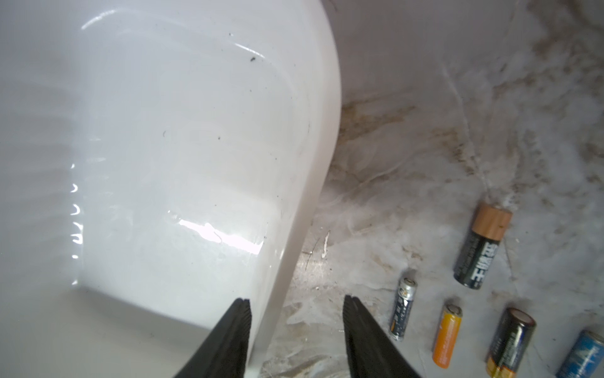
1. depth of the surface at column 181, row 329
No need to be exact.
about 165 mm
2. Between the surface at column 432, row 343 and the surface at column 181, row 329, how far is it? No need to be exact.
about 190 mm
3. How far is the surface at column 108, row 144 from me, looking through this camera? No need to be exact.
about 133 mm
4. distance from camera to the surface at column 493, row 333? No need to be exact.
about 151 mm
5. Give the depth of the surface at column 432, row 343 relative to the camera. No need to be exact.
about 157 mm
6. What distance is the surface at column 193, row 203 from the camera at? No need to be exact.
about 139 mm
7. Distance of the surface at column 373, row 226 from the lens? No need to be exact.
about 138 mm
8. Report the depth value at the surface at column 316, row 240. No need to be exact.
about 143 mm
